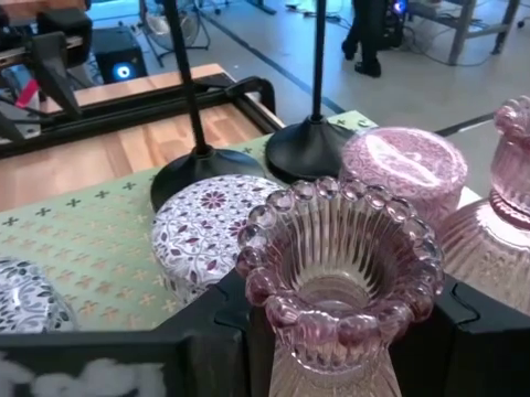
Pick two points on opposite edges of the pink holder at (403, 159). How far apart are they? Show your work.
Real size: about 6.0 cm
Edges: (354, 138), (459, 193)
Size in the image = sqrt((459 - 354)^2 + (193 - 138)^2) = 119 px
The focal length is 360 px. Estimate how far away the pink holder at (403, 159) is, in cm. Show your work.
Distance from the camera = focal length * real size / size in the image = 360 * 6.0 / 119 = 18.2 cm
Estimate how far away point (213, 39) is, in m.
3.47
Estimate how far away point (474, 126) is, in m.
2.23
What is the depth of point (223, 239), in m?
0.14
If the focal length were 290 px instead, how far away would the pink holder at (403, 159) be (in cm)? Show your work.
Distance from the camera = focal length * real size / size in the image = 290 * 6.0 / 119 = 14.6 cm
